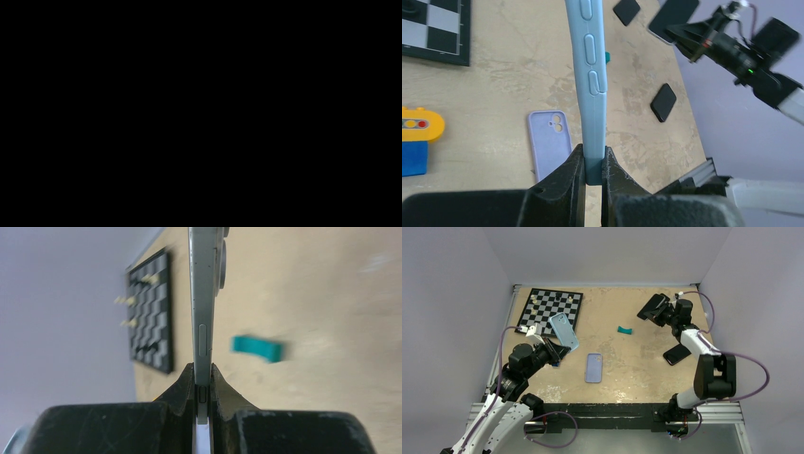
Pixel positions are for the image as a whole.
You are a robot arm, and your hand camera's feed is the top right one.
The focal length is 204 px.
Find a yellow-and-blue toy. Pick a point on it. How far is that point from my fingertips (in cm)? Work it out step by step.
Where the fingertips would meet: pixel (595, 149), depth: about 14.8 cm
Yellow-and-blue toy: pixel (416, 142), depth: about 23.7 cm
Forward = object depth - fingertip depth = 23.7 - 14.8 = 8.9 cm
Right of the fingertips: about -21.5 cm
Down from the fingertips: about 0.7 cm
Total distance = sqrt(forward^2 + right^2 + down^2) = sqrt(8.9^2 + (-21.5)^2 + 0.7^2) = 23.3 cm
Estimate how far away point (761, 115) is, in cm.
67.4
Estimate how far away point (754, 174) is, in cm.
70.2
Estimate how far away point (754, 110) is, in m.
0.686
